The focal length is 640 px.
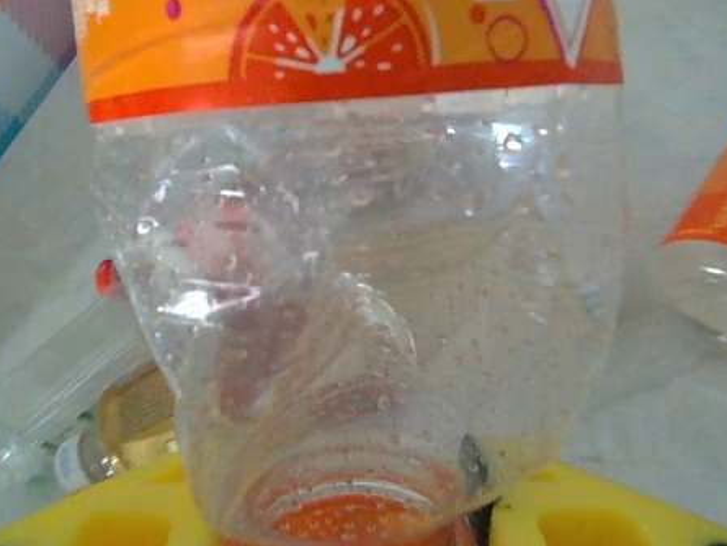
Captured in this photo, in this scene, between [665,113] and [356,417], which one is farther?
[665,113]

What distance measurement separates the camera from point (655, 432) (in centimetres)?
26.1

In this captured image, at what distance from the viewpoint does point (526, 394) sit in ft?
0.224

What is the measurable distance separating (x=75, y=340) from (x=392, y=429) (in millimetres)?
334

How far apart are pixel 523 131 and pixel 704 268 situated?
0.196 meters

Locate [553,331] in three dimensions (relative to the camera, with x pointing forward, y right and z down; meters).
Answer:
(0.069, 0.020, 0.006)

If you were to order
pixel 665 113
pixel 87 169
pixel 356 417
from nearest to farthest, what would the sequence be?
1. pixel 356 417
2. pixel 665 113
3. pixel 87 169

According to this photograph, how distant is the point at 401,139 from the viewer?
0.061 meters

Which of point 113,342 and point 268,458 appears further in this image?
point 113,342

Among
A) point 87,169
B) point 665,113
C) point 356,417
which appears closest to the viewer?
point 356,417

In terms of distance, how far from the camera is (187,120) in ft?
0.202

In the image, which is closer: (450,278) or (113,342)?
(450,278)

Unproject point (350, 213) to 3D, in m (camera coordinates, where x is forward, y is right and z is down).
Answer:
(0.062, -0.001, -0.006)

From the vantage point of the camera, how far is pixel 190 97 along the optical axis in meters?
0.061

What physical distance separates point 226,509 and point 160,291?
23 millimetres

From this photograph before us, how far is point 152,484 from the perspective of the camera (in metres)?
0.074

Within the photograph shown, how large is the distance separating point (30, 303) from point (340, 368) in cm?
49.9

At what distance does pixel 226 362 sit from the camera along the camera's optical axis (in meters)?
0.064

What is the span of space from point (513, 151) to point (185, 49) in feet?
0.110

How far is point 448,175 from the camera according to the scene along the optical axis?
6.3 cm

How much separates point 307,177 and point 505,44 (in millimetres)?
23

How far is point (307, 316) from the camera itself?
0.062m

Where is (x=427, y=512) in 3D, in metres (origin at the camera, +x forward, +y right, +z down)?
(0.060, 0.006, 0.022)
